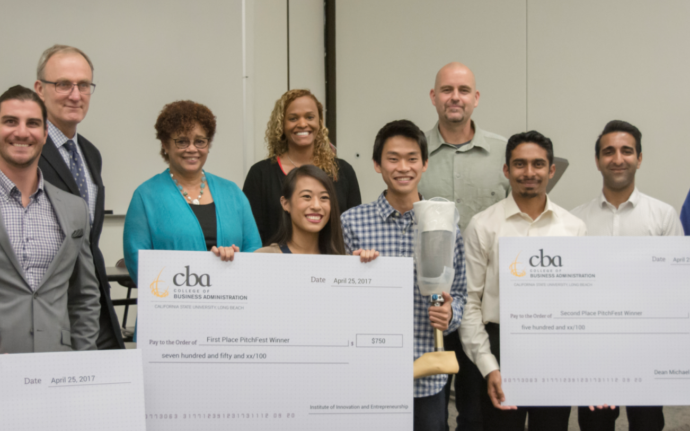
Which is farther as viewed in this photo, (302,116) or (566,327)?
(302,116)

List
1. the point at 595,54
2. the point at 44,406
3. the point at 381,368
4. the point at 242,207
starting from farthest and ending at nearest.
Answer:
1. the point at 595,54
2. the point at 242,207
3. the point at 381,368
4. the point at 44,406

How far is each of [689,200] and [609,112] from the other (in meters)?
2.15

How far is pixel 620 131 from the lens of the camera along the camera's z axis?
120 inches

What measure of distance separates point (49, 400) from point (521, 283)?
1.57 m

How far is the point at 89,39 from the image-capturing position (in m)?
5.36

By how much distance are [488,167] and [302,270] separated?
1274 millimetres

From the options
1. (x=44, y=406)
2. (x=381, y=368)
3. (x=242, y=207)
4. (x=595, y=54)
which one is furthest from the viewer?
(x=595, y=54)

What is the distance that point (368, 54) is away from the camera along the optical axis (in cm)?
616

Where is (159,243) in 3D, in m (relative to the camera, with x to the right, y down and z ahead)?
(-0.68, 0.10, 2.74)

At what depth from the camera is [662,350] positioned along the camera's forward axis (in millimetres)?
2616

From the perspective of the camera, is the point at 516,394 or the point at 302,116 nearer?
the point at 516,394

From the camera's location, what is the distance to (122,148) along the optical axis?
17.8 feet

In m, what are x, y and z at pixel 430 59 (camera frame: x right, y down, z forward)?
(0.67, -1.22, 5.96)

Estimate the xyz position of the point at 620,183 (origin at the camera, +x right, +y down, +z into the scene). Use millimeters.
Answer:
(1117, -130, 3070)

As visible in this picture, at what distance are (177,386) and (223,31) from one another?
3852 mm

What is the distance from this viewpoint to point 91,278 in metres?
2.46

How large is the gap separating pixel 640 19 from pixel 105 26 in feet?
12.2

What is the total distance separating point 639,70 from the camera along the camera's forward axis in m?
5.20

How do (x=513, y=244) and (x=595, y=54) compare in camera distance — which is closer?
(x=513, y=244)

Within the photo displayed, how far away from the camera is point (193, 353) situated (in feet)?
7.51

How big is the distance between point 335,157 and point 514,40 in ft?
8.92

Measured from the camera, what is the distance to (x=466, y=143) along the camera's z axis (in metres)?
3.36
